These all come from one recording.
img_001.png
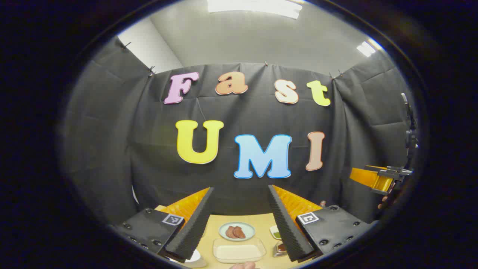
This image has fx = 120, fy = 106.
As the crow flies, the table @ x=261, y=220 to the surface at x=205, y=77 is 99 centimetres.
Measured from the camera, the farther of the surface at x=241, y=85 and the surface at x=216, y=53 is the surface at x=216, y=53.
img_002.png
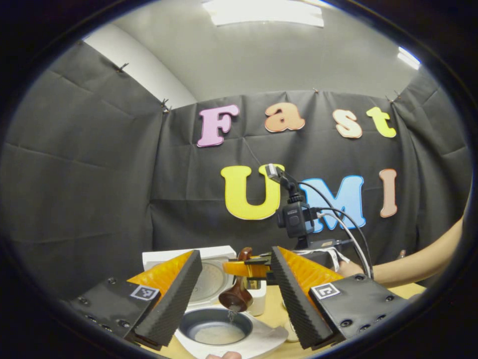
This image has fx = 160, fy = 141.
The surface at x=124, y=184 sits 57 centimetres from the camera.
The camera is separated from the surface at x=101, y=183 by 46 centimetres.
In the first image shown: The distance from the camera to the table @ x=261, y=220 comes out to 52 centimetres.
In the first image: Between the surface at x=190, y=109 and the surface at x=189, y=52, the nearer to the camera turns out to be the surface at x=190, y=109.
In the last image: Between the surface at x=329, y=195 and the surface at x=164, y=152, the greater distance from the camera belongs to the surface at x=164, y=152.
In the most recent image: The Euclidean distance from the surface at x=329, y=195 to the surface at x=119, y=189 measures 85 centimetres.
